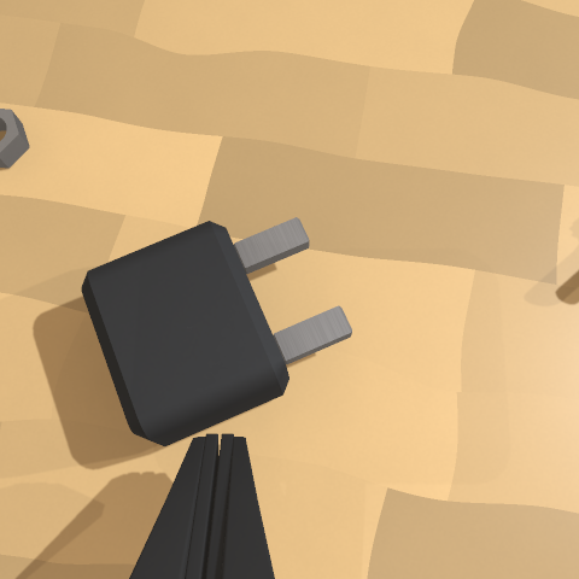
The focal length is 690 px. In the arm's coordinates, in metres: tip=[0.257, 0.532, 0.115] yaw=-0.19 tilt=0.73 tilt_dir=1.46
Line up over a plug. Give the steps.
Plug: at (198, 328)
Where the gripper would land if lowered vertically: (234, 461)
Gap right in the picture ≈ -0.005 m
Gap up in the picture ≈ 0.024 m
Picture right, in the arm's axes = (cos(yaw), sin(yaw)) = (cos(-0.19), sin(-0.19)) = (0.982, -0.189)
Picture up, in the arm's axes = (-sin(yaw), cos(yaw)) = (0.189, 0.982)
Move = gap right * picture right + gap up * picture up = -0.005 * (0.982, -0.189) + 0.024 * (0.189, 0.982) = (0.000, 0.025) m
New position = tip + move = (0.257, 0.532) + (0.000, 0.025) = (0.257, 0.557) m
Distance to move = sqrt(0.000^2 + 0.025^2) = 0.025 m
Already lined up (within 0.02 m)? 0.025 >= 0.02, so no
